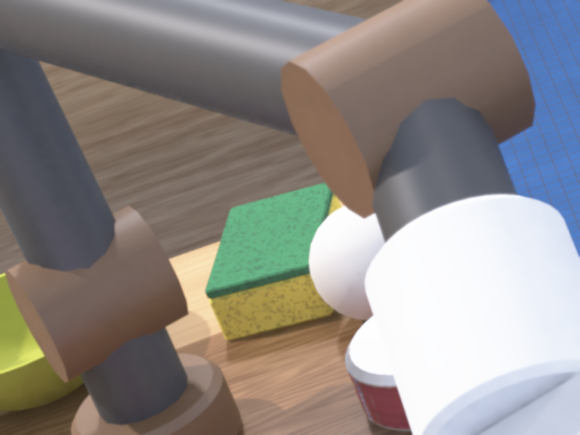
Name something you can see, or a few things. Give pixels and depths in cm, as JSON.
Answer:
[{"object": "sponge", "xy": [269, 263], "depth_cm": 118.6}]

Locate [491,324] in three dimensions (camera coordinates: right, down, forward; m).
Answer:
(0.065, 0.035, 0.686)

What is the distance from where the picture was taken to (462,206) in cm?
71.1

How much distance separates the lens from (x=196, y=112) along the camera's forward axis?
57.80 inches

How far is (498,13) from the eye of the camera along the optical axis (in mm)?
3496

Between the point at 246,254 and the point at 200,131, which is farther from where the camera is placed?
the point at 200,131

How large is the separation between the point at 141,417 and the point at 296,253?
0.156 m

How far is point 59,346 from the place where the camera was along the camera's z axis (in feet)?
3.409

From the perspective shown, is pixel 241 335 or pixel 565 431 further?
pixel 241 335

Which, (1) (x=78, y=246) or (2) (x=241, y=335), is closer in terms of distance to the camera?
(1) (x=78, y=246)

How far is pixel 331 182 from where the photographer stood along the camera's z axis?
79.3cm

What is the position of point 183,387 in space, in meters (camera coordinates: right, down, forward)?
(-0.055, 0.087, 1.090)

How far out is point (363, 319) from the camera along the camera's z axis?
3.758ft

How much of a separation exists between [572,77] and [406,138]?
2.464 metres

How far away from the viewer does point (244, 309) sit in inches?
46.68

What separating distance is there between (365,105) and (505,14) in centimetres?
277.0

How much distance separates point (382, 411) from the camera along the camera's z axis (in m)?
1.045

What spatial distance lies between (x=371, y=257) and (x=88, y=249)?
16.0 centimetres
